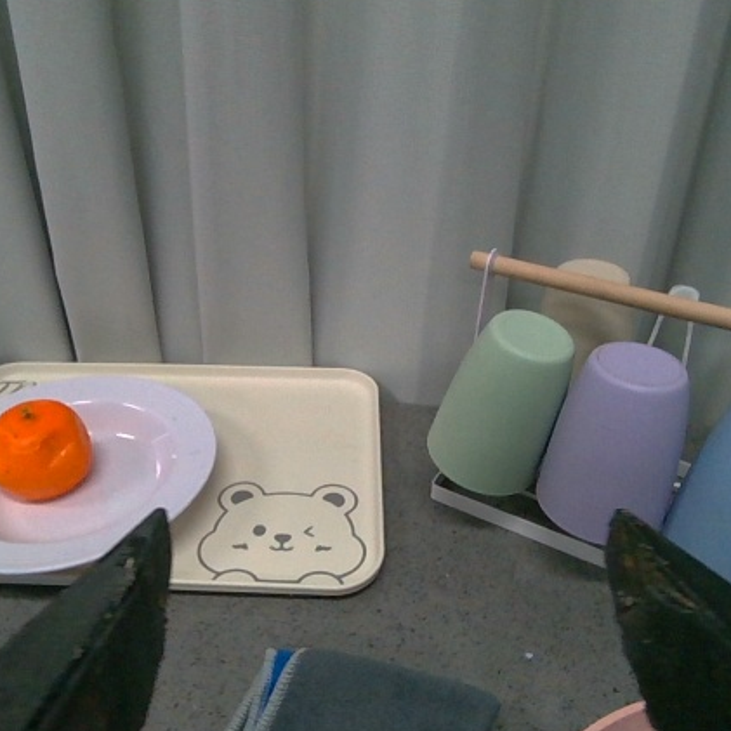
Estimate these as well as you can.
The along-axis distance from the fingertips to the orange works out to 32.2 cm.
Relative to the gripper, the orange is on the left.
